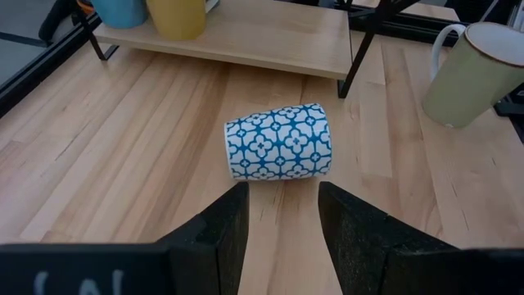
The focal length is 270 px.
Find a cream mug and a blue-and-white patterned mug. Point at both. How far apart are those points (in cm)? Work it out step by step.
Cream mug: pixel (479, 74), depth ~ 32.9 cm
Blue-and-white patterned mug: pixel (277, 138), depth ~ 26.6 cm
Difference across the image ~ 27.0 cm
Depth difference = 32.9 - 26.6 = 6.3 cm
Total distance = sqrt(difference across the image**2 + depth difference**2) = sqrt(27.0**2 + 6.3**2) = 27.7 cm
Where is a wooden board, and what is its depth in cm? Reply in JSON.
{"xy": [282, 36], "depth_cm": 43.6}
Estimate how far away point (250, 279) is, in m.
0.255
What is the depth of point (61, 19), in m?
1.880
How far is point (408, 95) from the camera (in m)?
0.440
